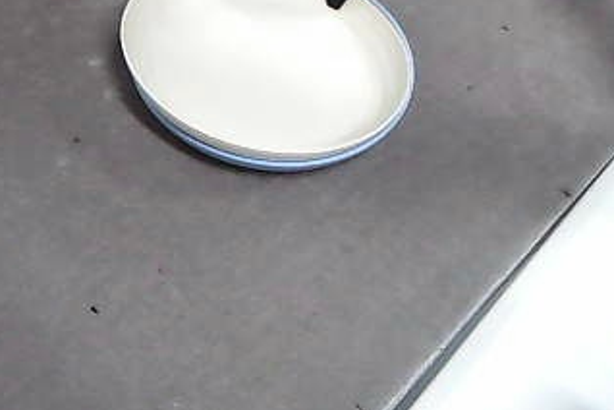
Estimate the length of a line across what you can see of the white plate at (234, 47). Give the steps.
Actual span: about 20.4 cm
Opposite edges: (122, 23), (409, 95)
Apparent span = sqrt((409 - 122)^2 + (95 - 23)^2) = 296 px
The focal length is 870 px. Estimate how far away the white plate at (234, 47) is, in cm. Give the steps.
Distance = focal length * actual span / apparent span = 870 * 20.4 / 296 = 60.0 cm
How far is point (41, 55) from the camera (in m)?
0.608
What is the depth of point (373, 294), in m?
0.527
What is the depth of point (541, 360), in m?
0.522
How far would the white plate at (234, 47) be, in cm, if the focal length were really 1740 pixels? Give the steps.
Distance = focal length * actual span / apparent span = 1740 * 20.4 / 296 = 119.9 cm
